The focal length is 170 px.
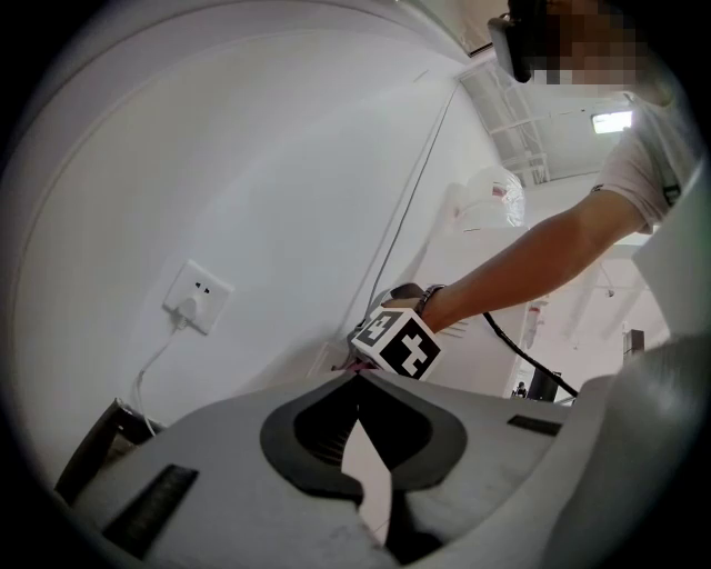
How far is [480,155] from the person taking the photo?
3.007 feet

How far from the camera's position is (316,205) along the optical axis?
30.5 cm

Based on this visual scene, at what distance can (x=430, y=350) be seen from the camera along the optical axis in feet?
0.509

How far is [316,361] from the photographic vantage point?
315 mm

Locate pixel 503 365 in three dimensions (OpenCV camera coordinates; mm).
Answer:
(225, 122, 193)

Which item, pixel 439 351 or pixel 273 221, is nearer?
pixel 439 351

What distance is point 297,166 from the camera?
10.91 inches

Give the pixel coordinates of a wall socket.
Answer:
(198,297)

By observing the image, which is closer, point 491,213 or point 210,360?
point 210,360

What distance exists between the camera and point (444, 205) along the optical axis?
0.561m

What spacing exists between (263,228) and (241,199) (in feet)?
0.211

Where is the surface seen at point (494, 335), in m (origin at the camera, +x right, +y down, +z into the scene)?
(0.231, 0.083, 0.228)

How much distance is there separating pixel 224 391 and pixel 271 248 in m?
0.273

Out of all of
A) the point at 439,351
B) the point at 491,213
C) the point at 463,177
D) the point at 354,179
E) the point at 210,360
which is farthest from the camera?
the point at 463,177

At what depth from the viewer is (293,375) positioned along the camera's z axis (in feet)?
0.962

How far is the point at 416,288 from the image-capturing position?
0.868ft

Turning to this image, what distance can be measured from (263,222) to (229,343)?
21.3 centimetres

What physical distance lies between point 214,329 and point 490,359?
1.458 ft
